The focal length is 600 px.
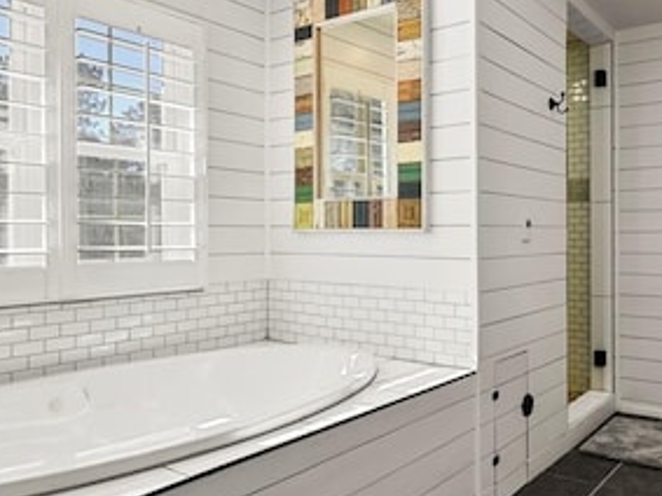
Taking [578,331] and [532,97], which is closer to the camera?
[532,97]

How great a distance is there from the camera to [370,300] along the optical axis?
9.31 feet

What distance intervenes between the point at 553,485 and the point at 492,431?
541 mm

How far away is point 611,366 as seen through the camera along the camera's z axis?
12.1 ft

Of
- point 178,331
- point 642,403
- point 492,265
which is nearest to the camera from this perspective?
point 492,265

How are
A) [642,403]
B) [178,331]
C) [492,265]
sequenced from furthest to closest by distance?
[642,403], [178,331], [492,265]

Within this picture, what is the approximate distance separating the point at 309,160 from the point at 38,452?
1632 mm

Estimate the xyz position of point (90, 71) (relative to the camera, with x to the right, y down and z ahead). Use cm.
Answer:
(-91, -71, 263)

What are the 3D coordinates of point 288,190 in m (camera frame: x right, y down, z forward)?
(-0.18, -0.30, 3.21)

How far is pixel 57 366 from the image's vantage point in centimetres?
256

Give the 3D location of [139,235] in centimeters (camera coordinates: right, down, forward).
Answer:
(-78, -6, 281)

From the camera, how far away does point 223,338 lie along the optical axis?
314cm

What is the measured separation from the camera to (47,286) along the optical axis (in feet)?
8.27

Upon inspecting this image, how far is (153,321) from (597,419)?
8.35 ft

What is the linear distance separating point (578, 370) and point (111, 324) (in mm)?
2862

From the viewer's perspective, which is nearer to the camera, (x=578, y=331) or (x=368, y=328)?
(x=368, y=328)

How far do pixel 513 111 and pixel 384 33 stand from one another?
27.1 inches

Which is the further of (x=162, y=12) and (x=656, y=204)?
(x=656, y=204)

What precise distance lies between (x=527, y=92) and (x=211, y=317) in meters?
1.88

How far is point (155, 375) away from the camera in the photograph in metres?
2.62

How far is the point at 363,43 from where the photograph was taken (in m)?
2.84

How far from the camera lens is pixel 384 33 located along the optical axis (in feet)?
8.95

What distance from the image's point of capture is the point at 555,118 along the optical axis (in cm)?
300
